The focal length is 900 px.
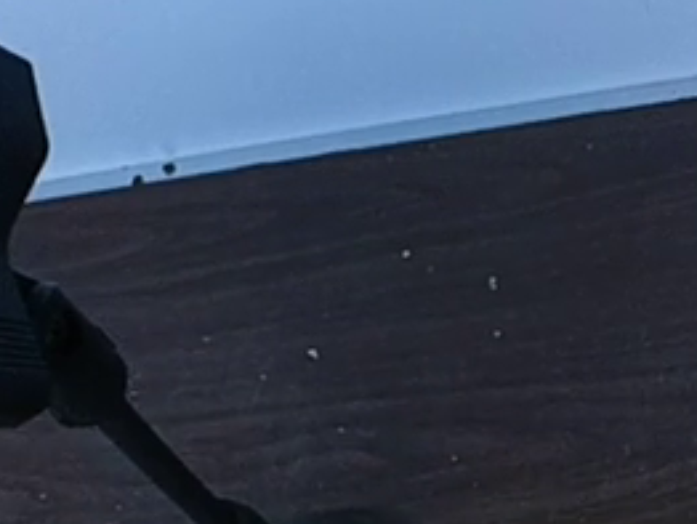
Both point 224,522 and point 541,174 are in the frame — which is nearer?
point 224,522

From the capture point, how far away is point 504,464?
457mm

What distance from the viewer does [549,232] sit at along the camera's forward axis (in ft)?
1.783

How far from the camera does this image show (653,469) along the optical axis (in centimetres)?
43.4

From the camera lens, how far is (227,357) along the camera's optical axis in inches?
21.14

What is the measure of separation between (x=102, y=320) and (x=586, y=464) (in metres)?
0.316

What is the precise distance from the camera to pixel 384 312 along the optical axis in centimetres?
53.5

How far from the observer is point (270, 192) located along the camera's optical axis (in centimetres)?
61.7

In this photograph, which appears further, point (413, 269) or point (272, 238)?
point (272, 238)

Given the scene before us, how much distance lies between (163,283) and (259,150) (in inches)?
4.97

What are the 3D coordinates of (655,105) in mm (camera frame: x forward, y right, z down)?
(592, 212, -108)

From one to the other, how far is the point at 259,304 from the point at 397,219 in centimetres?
10.4

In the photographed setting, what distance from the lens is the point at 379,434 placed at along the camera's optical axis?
19.04 inches

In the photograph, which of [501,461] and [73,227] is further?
[73,227]

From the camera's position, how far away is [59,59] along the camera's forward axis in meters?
0.601

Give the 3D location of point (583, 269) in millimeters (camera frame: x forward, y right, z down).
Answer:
(520, 138, 6)

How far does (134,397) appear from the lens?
534mm

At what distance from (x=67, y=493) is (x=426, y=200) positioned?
0.289m

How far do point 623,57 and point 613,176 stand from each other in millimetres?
97

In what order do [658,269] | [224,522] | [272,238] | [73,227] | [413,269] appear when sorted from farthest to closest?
[73,227]
[272,238]
[413,269]
[658,269]
[224,522]

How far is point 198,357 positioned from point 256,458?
3.22 inches

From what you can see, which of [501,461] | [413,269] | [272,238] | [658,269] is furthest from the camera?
[272,238]

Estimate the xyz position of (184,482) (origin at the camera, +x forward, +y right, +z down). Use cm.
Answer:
(27.3, -5.2, 6.8)
